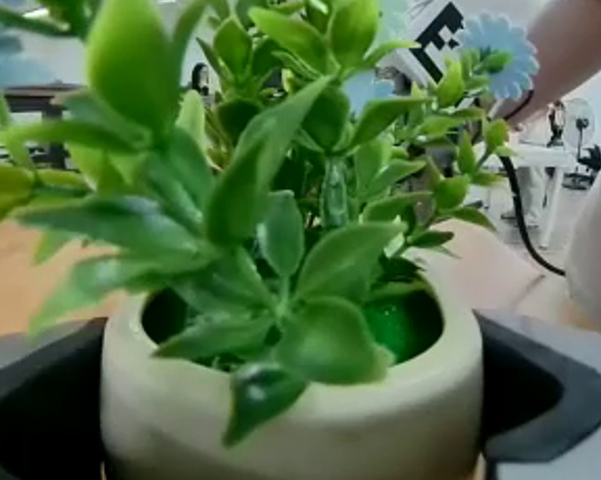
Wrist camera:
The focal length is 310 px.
Point x=524, y=339 and point x=40, y=280: distance (centimeters)? Reply in plain English. Close to 31.0 cm.
Give me the depth of point x=40, y=280. [centimeters] Reply in plain English. The camera is 22.3 cm from point x=40, y=280.
Quick one: point x=416, y=65 or point x=21, y=307, which is farther out from the camera? Reply in plain English. The more distant is point x=21, y=307.
distance camera point x=36, y=278
[centimeters] Reply in plain English. Depth: 22.5 cm.
Check which of point x=193, y=410 and point x=501, y=330 is farther from the camera. Reply in plain English. I think point x=501, y=330.
What's the distance to point x=524, y=339 from the camera position (centimeters)? Reply in plain English. Estimated at 7.1 cm.
Judging from the image, how far is point x=501, y=330 from point x=36, y=278 (centimeters)? Reply in plain English. Roughly 31.1 cm in a straight line.
Distance from point x=416, y=65 to point x=21, y=307 (centimeters)? Reply in plain English. Straight line: 31.4 cm.
